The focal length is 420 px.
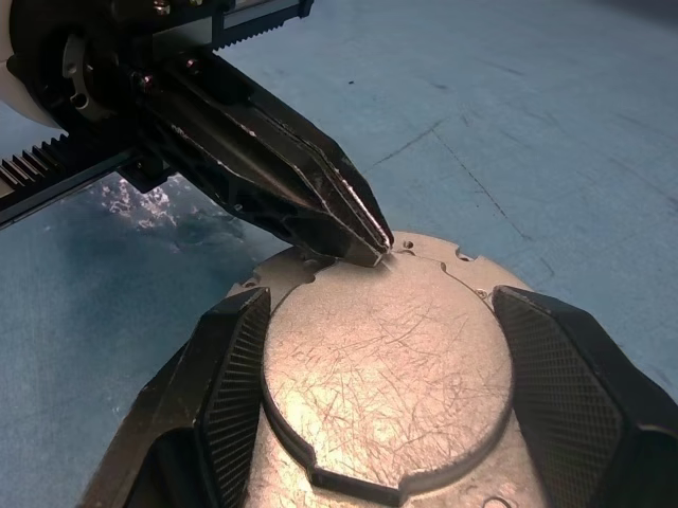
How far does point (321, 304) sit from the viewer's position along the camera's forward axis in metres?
0.100

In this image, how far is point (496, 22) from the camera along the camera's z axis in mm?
362

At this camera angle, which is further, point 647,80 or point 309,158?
point 647,80

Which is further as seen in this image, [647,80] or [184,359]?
[647,80]

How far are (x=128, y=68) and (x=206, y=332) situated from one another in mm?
65

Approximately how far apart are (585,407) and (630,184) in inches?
7.74

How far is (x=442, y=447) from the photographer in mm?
78

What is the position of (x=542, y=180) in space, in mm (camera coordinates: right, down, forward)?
(107, -38, 213)

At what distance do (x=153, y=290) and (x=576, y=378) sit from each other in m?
0.138

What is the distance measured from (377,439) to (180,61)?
0.323 ft

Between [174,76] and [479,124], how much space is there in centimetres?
19.3

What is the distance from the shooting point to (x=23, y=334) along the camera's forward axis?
140 millimetres

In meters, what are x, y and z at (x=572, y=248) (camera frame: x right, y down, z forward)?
(0.104, -0.002, 0.181)

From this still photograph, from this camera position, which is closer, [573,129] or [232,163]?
[232,163]

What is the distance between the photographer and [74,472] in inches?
4.40

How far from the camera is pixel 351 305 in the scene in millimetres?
100

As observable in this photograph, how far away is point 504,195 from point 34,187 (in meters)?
0.186

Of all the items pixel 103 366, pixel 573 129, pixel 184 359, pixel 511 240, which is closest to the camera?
pixel 184 359

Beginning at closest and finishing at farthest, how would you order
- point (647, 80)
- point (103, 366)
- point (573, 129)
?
point (103, 366) < point (573, 129) < point (647, 80)

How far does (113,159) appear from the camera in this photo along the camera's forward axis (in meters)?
0.107

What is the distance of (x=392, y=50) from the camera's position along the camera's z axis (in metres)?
0.311

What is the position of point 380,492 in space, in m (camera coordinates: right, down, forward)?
(0.009, 0.042, 0.074)

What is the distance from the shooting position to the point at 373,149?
0.222m
